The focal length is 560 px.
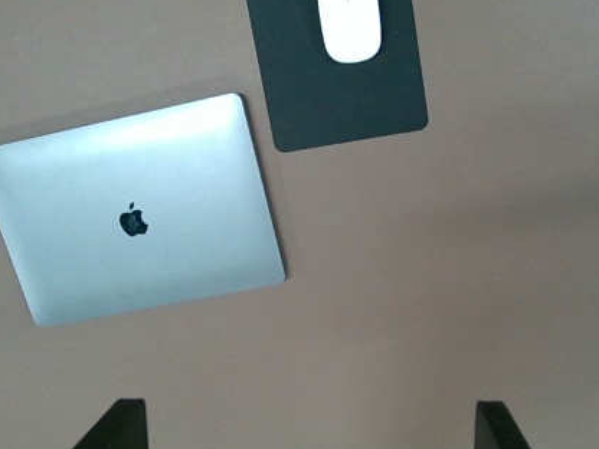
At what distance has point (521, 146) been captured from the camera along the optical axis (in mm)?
567

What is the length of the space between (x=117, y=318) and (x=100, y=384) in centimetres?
9.3

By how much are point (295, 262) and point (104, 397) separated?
298 millimetres

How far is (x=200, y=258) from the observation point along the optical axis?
632 millimetres

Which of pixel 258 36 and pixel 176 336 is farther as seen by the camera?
pixel 176 336

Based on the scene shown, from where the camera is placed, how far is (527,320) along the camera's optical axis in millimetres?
614

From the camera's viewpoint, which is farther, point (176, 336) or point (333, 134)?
point (176, 336)

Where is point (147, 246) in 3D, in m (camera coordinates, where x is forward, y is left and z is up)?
(0.636, 0.167, -0.025)

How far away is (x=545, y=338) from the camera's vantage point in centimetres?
61.7

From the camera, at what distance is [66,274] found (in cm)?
65.7

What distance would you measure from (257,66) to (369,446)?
46.4cm

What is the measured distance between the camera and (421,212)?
0.598 metres

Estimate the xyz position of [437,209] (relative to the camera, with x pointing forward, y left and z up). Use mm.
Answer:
(595, -149, 16)

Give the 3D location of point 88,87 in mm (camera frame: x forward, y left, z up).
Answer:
(607, 222, 146)

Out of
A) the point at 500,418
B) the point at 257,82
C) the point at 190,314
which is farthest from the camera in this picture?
the point at 190,314

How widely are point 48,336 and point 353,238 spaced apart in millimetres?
384

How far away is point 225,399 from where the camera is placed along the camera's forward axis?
68.3cm

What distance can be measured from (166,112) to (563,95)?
41.2 centimetres

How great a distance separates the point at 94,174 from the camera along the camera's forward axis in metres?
0.622

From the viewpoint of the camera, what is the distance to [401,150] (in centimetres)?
58.4

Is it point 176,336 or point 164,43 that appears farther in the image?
point 176,336

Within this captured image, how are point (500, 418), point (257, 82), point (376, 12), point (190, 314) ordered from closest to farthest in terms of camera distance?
point (500, 418), point (376, 12), point (257, 82), point (190, 314)

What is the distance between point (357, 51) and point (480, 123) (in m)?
0.147
